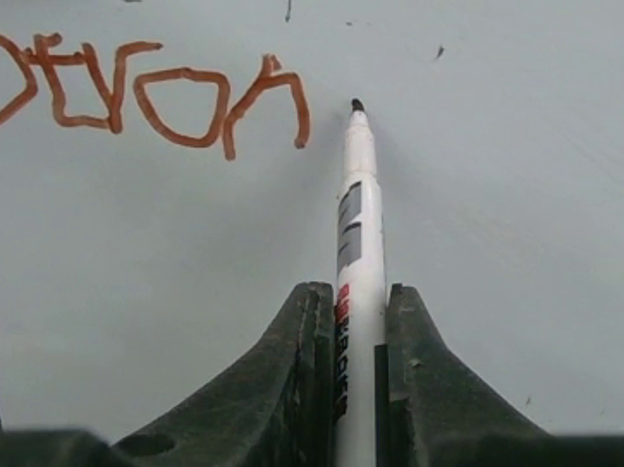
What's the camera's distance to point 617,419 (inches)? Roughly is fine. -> 10 inches.
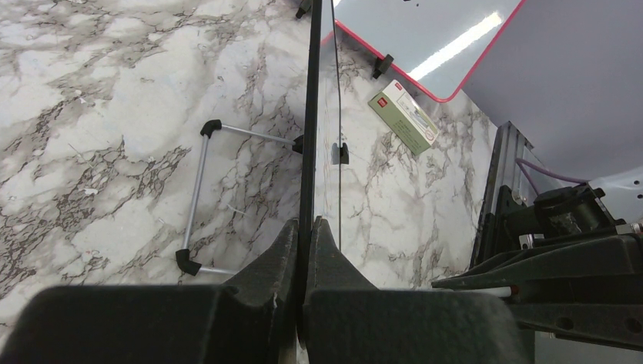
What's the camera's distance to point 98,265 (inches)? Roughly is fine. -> 10 inches.
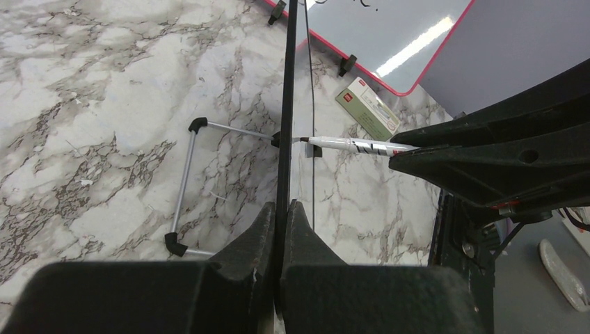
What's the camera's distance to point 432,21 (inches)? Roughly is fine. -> 21 inches.
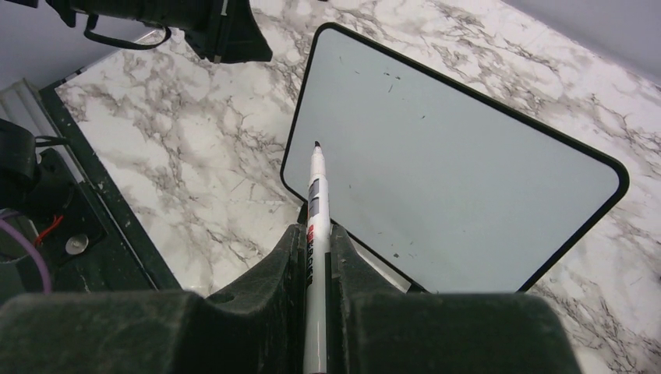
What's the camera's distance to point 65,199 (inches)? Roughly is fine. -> 19 inches.
